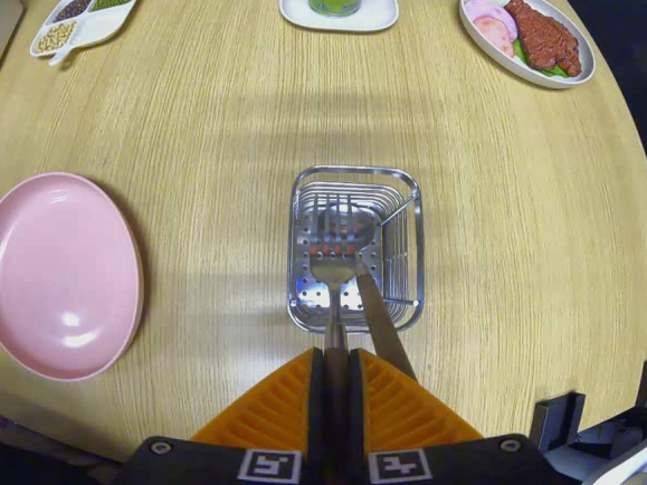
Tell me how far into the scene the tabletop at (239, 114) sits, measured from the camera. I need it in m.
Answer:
0.319
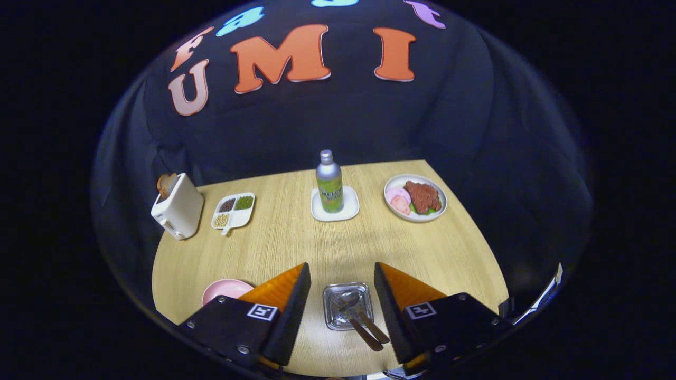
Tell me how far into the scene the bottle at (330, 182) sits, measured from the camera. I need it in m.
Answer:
0.404
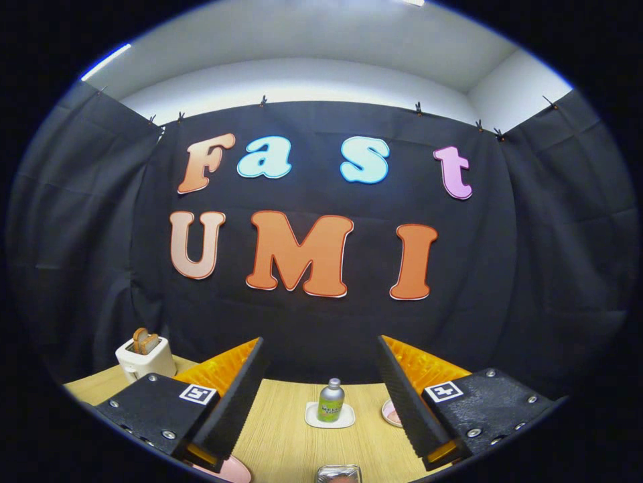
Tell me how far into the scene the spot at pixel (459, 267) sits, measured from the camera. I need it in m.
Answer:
0.707
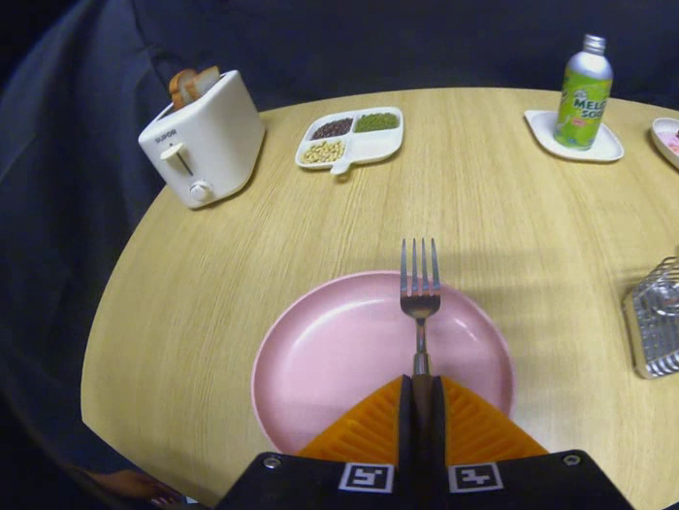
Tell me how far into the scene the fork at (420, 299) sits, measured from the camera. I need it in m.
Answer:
0.182
